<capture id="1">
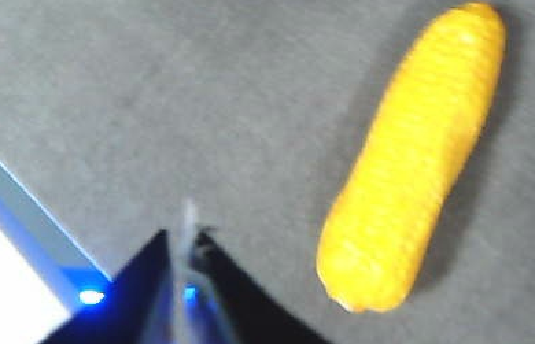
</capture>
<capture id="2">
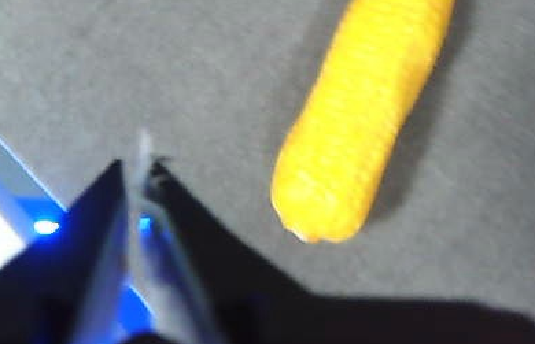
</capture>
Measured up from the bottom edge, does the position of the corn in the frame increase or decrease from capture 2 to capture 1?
decrease
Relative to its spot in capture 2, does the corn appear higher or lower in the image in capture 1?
lower
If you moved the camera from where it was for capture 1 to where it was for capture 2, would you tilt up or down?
down
